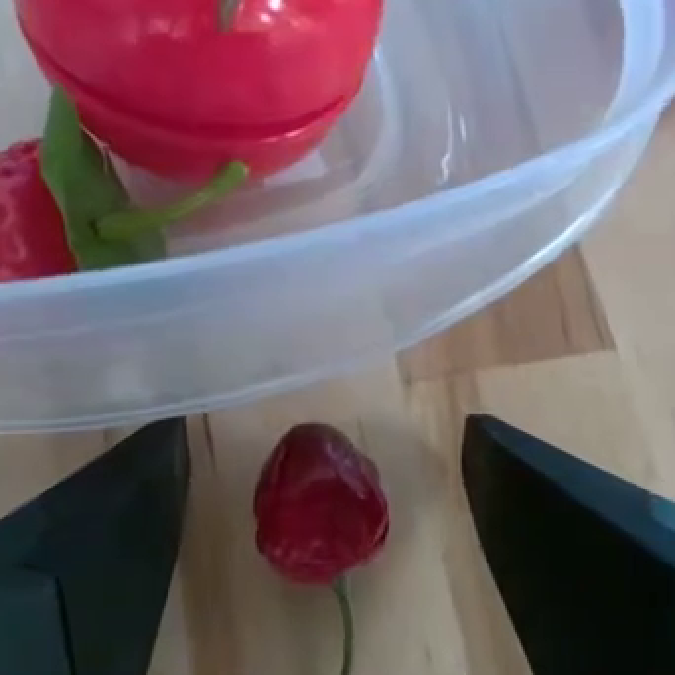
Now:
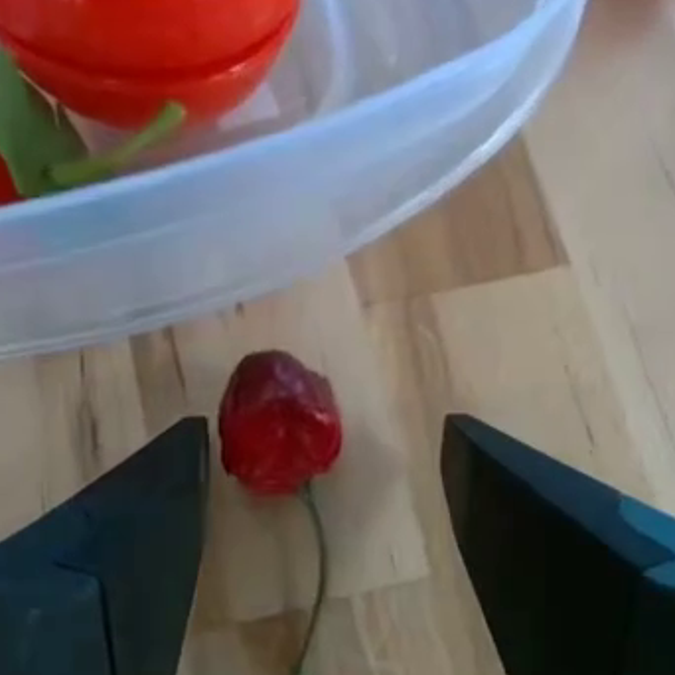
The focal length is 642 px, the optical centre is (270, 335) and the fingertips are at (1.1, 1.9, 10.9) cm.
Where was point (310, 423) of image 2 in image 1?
[353, 509]
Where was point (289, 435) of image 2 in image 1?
[329, 520]
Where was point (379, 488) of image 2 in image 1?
[419, 576]
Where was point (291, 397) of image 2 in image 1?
[335, 480]
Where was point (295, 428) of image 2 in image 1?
[336, 514]
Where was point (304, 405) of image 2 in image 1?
[348, 489]
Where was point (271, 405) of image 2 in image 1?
[312, 487]
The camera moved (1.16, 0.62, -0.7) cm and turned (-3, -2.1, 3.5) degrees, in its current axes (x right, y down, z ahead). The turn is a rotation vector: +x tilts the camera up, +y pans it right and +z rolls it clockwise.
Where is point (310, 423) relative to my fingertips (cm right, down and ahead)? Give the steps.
In image 1: (353, 509)
Lens distortion: small
Without the rotation = (353, 509) rotated by (3, 2.1, -3.5) degrees = (385, 468)
Parallax in x = 385 − 310 = 75 px
Pixels from centre = 385 − 270 = 115 px
Depth = (focal length × move right − pixels from centre × move ahead) ÷ parallax = (642 × 1.16 − 115 × (-0.7)) ÷ 75 = (744.72 − (-80.5)) ÷ 75 = 825.22 ÷ 75 = 11.0 cm
Right of the camera = (x − centre x) × depth ÷ focal length = (310 − 270) × 11.0 ÷ 642 = 0.7 cm
Down from the camera = (y − centre y) × depth ÷ focal length = (423 − 335) × 11.0 ÷ 642 = 1.5 cm
Offset = (right, down, depth) − fingertips = (0.7, 1.5, 11.0) − (1.1, 1.9, 10.9) = (-0.4, -0.4, 0.1) cm
Would closing now pinch that exact spot? yes
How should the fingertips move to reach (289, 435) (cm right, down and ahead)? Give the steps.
In image 1: (329, 520)
Lens distortion: small
Without the rotation = (329, 520) rotated by (3, 2.1, -3.5) degrees = (362, 480)
Parallax in x = 362 − 289 = 73 px
Pixels from centre = 362 − 270 = 92 px
Depth = (focal length × move right − pixels from centre × move ahead) ÷ parallax = (642 × 1.16 − 92 × (-0.7)) ÷ 73 = (744.72 − (-64.4)) ÷ 73 = 809.12 ÷ 73 = 11.1 cm
Right of the camera = (x − centre x) × depth ÷ focal length = (289 − 270) × 11.1 ÷ 642 = 0.3 cm
Down from the camera = (y − centre y) × depth ÷ focal length = (435 − 335) × 11.1 ÷ 642 = 1.7 cm
Offset = (right, down, depth) − fingertips = (0.3, 1.7, 11.1) − (1.1, 1.9, 10.9) = (-0.8, -0.2, 0.2) cm
Would closing now pinch that exact spot? yes
